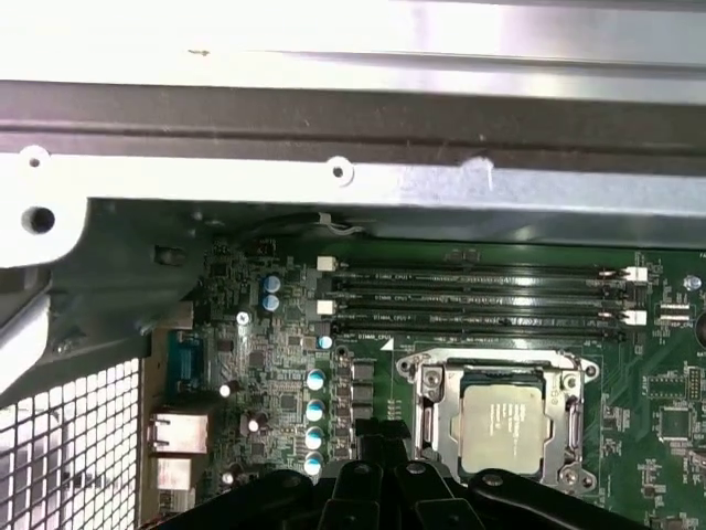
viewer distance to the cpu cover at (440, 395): 21 centimetres
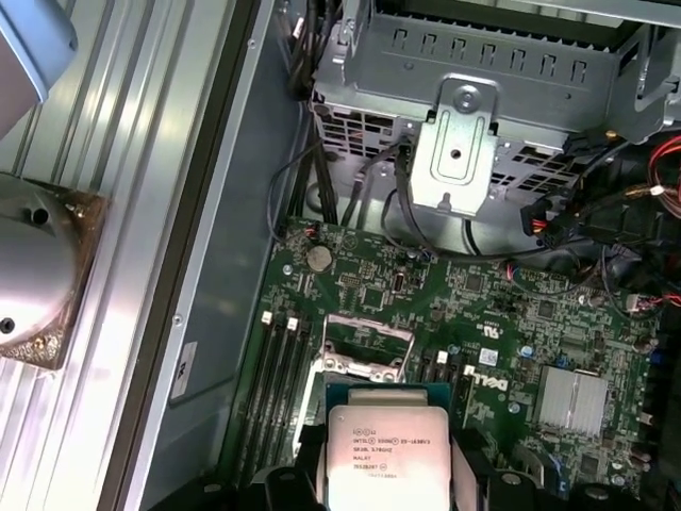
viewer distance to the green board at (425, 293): 33 centimetres
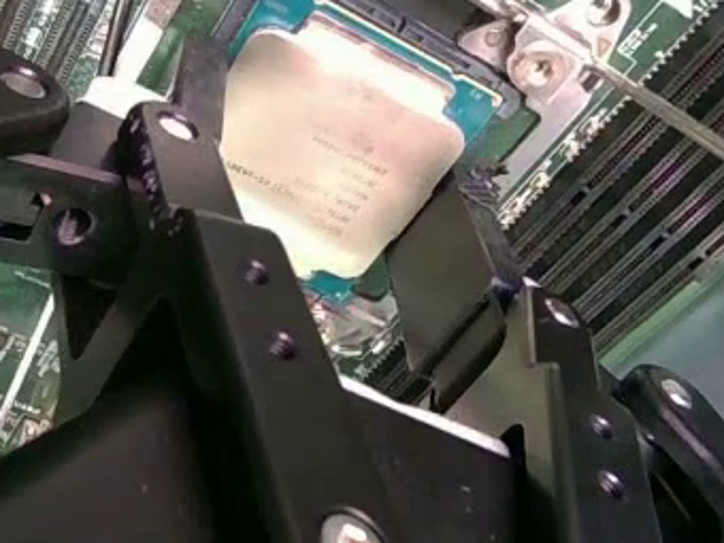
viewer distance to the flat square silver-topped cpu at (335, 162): 15 centimetres
